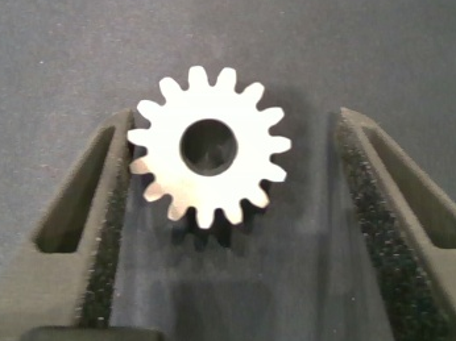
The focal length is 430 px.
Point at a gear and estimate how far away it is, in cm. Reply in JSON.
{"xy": [208, 142], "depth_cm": 12.8}
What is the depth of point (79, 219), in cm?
9.0
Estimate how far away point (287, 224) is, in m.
0.14
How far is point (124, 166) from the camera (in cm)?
10.5
